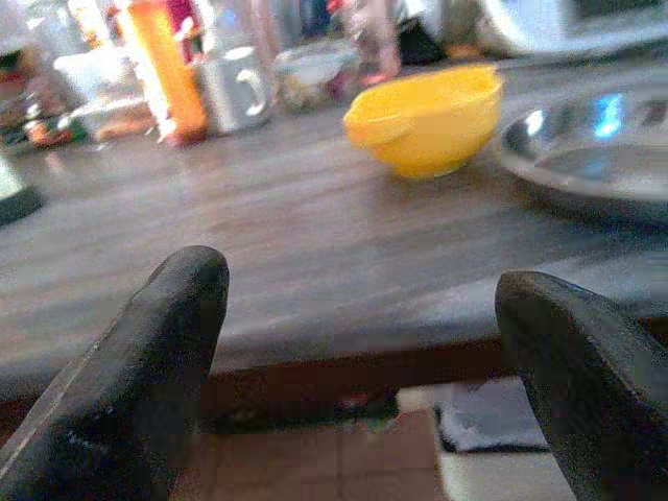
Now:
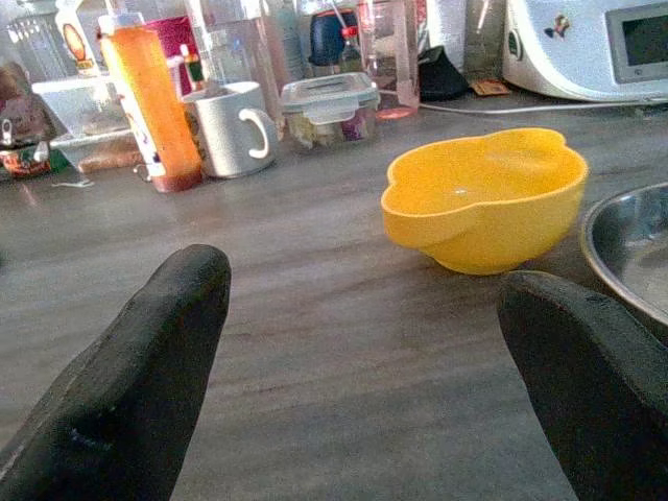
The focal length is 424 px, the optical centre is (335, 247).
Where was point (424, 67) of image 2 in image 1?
[403, 36]
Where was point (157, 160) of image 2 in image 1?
[168, 116]
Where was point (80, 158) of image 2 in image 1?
[98, 126]
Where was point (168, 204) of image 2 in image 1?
[178, 154]
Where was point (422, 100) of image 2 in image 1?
[402, 65]
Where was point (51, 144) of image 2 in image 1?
[72, 115]
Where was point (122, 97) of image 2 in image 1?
[137, 64]
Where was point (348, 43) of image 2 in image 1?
[333, 15]
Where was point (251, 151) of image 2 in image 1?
[248, 109]
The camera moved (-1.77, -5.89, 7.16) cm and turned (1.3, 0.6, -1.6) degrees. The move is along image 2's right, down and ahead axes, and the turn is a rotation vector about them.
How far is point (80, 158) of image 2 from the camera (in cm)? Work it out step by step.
Match in image 1: (98, 126)
Lens distortion: small
With the camera's turn undone = (98, 126) rotated by (-1.3, -0.6, 1.6) degrees = (97, 129)
Disparity in y = 129 - 158 = -29 px
Pixels from centre = 129 - 247 = -118 px
Depth = (focal length × move down - pixels from centre × move ahead) / disparity = (424 × (-5.89) - (-118) × 7.16) / (-29) = (-2497.36 - (-844.88)) / (-29) = -1652.48 / (-29) = 57.0 cm
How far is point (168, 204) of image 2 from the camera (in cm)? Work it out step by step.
Match in image 1: (178, 154)
Lens distortion: small
With the camera's turn undone = (178, 154) rotated by (-1.3, -0.6, 1.6) degrees = (176, 159)
Disparity in y = 159 - 204 = -45 px
Pixels from centre = 159 - 247 = -88 px
Depth = (focal length × move down - pixels from centre × move ahead) / disparity = (424 × (-5.89) - (-88) × 7.16) / (-45) = (-2497.36 - (-630.08)) / (-45) = -1867.28 / (-45) = 41.5 cm
